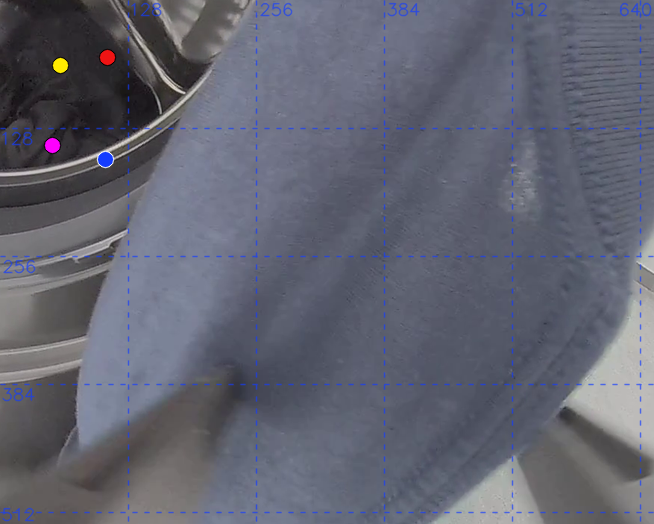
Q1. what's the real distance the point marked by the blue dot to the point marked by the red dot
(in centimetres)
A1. About 23.1 cm

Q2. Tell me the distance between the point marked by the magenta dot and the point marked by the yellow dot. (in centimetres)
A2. About 12.2 cm

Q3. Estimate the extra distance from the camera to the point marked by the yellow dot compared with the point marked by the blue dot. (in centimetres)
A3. About 10.0 cm

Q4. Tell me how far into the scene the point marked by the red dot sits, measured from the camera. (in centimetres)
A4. About 35.0 cm

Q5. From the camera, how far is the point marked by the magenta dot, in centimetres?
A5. About 26.7 cm

